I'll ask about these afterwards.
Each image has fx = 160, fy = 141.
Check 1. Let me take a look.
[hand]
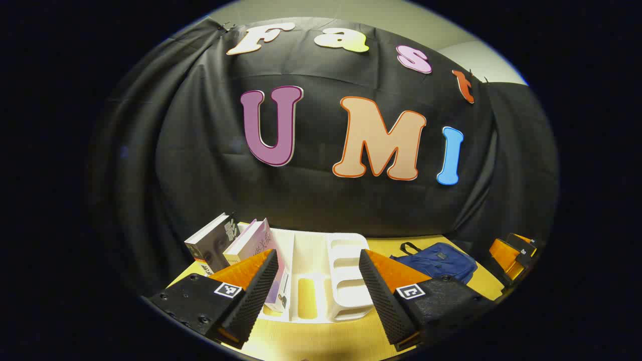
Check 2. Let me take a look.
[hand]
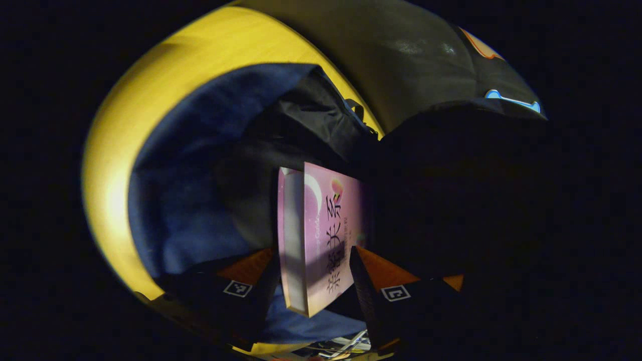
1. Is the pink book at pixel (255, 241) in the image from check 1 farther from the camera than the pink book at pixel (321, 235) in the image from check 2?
Yep.
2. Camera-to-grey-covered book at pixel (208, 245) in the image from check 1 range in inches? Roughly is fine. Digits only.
8
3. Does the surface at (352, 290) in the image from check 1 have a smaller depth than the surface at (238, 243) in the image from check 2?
Nope.
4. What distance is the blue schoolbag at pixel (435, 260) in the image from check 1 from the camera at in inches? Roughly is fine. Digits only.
17
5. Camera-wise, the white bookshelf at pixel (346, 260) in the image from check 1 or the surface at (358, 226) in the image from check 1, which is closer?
white bookshelf at pixel (346, 260) in the image from check 1
